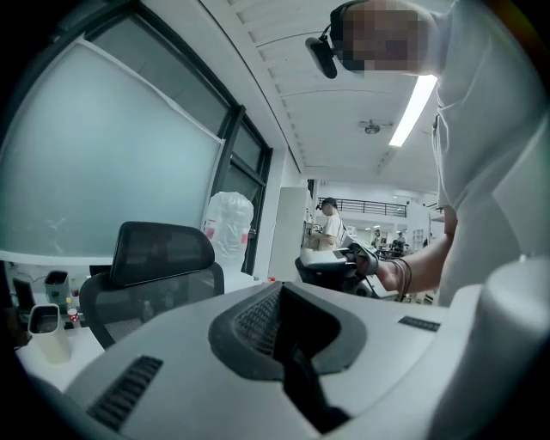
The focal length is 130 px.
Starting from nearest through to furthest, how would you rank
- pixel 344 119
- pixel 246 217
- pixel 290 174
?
pixel 246 217 < pixel 344 119 < pixel 290 174

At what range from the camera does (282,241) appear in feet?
6.043

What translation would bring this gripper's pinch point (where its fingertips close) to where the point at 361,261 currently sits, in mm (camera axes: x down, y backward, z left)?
(26, -99, -146)

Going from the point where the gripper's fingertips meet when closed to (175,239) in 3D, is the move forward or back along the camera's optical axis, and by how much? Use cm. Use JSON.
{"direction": "forward", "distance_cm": 25.3}

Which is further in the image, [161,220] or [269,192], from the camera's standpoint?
[269,192]

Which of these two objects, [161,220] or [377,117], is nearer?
[161,220]

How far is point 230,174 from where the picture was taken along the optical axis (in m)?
1.431

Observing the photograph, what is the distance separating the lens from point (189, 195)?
100.3 centimetres

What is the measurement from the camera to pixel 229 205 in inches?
24.76

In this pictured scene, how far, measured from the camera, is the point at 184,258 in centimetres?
37.4

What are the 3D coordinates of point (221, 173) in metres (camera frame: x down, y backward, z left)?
(-0.448, -1.179, 0.549)

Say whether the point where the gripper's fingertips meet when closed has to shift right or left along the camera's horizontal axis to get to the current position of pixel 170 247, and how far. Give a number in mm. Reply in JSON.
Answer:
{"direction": "left", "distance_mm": 343}

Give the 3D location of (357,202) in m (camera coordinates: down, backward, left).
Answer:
(-0.555, -3.968, -2.719)

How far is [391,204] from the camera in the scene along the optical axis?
3542mm

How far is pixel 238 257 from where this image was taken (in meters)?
0.674

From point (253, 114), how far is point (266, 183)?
40.75 inches

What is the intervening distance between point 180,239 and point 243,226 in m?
0.337

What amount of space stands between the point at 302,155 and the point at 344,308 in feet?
10.156

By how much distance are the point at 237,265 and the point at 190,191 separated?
0.806 metres

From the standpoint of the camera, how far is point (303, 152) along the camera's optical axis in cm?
261.2

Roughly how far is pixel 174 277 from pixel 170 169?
0.880 meters

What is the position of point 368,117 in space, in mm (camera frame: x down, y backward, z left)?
(-1452, -1343, -1296)

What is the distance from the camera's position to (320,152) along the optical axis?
8.203 feet

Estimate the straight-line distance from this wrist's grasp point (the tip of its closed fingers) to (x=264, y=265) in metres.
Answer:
1.886

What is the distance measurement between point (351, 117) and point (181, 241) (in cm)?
234.4

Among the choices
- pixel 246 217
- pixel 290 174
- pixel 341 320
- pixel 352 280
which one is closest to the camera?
pixel 341 320

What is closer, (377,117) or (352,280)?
(352,280)
